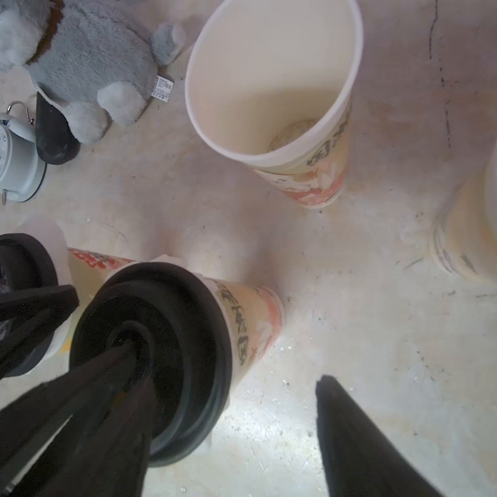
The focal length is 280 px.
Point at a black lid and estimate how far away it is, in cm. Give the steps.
Position in the image: (155, 307)
Endpoints: (104, 285), (216, 422)
Size in the image = √((216 − 104)² + (422 − 285)²) = 177 px
Physical size ≈ 7.8 cm
Distance from the camera = focal length × physical size ÷ size in the image = 280 × 7.8 ÷ 177 = 12.3 cm
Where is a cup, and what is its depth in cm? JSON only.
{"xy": [274, 63], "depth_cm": 17.8}
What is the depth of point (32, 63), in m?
0.313
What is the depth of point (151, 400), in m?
0.097
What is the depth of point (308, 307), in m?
0.278
